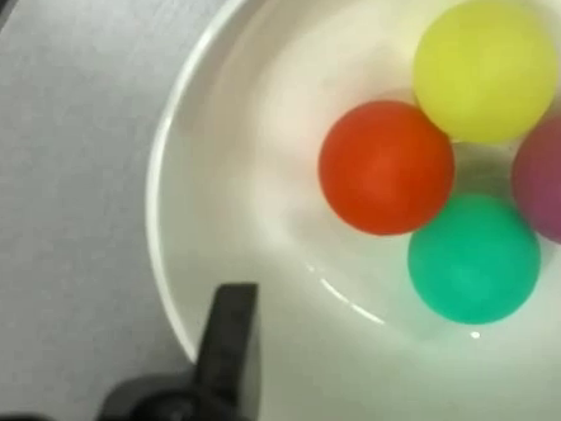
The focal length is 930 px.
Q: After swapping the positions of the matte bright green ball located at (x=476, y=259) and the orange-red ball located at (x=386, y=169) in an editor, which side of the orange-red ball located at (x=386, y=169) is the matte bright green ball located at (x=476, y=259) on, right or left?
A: Left.
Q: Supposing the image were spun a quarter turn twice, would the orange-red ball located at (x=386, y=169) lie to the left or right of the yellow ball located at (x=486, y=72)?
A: Right.
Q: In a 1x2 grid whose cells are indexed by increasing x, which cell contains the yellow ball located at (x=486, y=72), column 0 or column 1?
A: Column 1.
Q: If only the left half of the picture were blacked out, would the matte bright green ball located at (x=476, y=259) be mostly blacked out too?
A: No.
